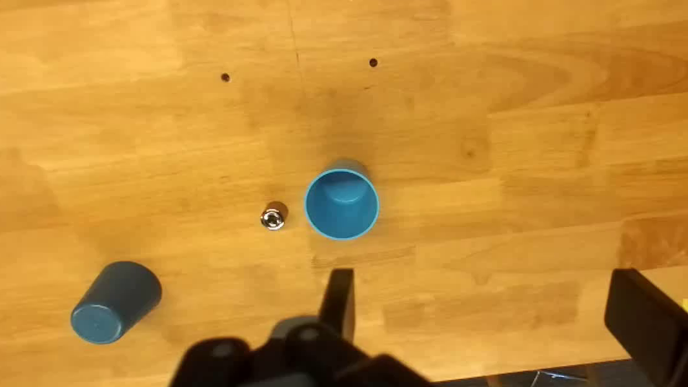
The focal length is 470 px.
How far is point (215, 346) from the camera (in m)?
0.10
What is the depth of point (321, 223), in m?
0.51
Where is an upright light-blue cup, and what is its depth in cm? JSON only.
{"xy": [342, 206], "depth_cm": 55.4}
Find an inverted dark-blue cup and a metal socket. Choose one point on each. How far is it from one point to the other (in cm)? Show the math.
Inverted dark-blue cup: at (116, 302), depth ≈ 53.1 cm
Metal socket: at (274, 216), depth ≈ 55.0 cm
Difference in the image plane ≈ 19.8 cm
Depth difference = 55.0 - 53.1 = 1.9 cm
Total distance = √(difference in the image plane² + depth difference²) = √(19.8² + 1.9²) = 19.9 cm
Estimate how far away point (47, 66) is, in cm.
49.8
